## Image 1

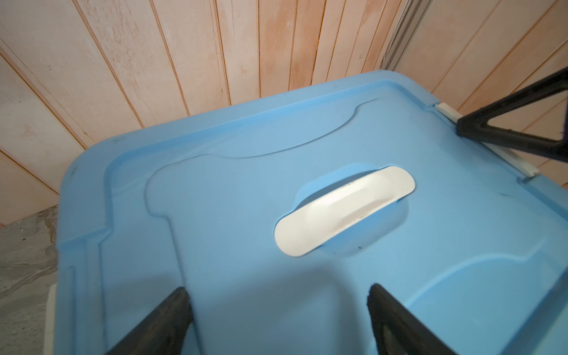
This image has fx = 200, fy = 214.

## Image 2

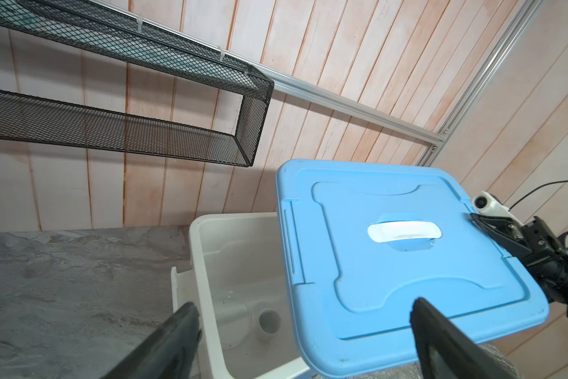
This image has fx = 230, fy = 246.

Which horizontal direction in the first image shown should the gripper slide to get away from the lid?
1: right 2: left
1
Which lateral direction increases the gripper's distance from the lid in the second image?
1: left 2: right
1
